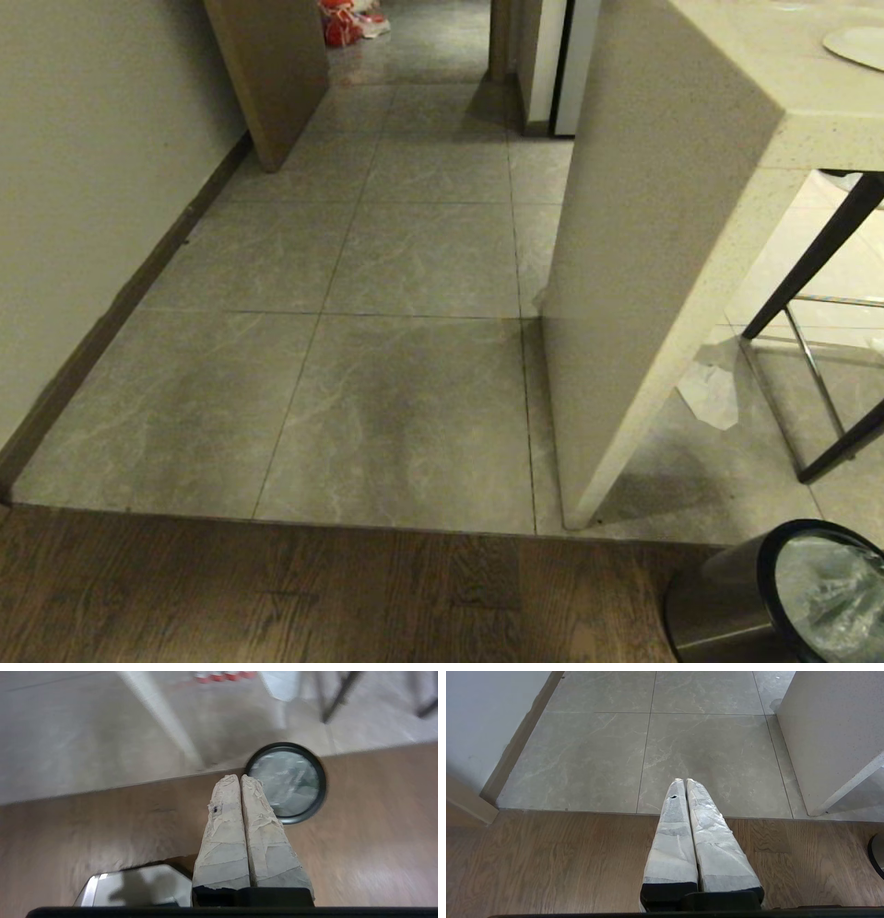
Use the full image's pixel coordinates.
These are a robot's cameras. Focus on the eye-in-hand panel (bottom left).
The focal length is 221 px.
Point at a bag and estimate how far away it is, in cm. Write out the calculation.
Location: (285, 780)
Edge pixels: (271, 754), (306, 809)
Size in the image = sqrt((306 - 271)^2 + (809 - 754)^2) = 65 px
True size: about 16.8 cm
Depth = focal length * true size / size in the image = 221 * 16.8 / 65 = 57.1 cm
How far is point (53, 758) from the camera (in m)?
1.040
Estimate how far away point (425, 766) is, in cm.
82.9
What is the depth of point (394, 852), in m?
0.776
